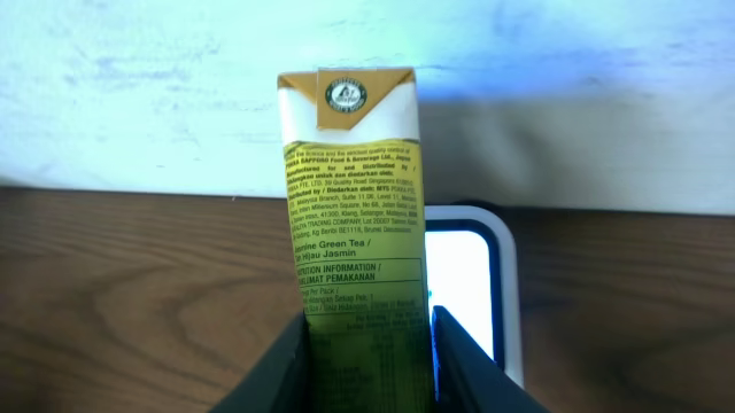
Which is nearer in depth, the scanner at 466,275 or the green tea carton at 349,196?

The green tea carton

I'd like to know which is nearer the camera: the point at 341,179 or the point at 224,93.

The point at 341,179

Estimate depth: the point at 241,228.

0.322 meters

